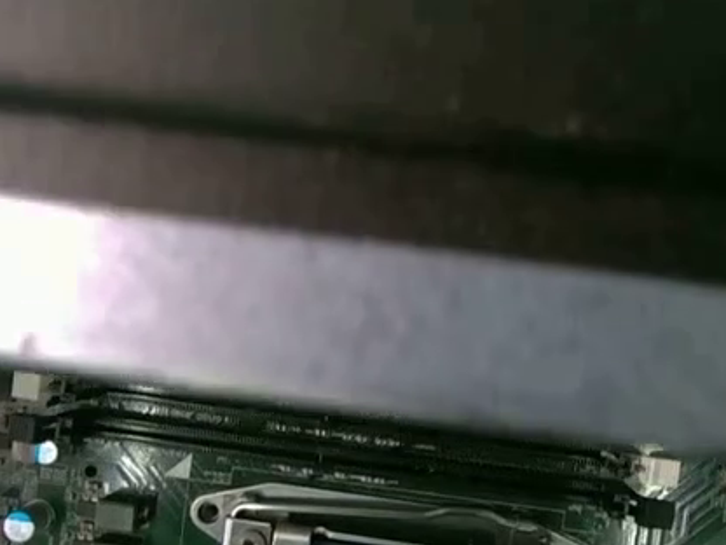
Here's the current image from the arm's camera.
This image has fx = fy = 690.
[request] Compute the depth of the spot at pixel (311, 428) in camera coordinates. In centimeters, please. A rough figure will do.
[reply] Approximately 17 centimeters.
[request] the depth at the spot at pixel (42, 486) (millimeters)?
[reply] Approximately 182 millimeters.
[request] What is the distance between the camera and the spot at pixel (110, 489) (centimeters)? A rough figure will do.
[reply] Approximately 18 centimeters.
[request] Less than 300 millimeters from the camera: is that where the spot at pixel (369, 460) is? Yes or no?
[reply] Yes.
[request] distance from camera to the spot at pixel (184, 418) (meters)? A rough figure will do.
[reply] Approximately 0.18 meters.
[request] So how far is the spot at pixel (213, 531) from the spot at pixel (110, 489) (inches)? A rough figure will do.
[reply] Approximately 1 inch.
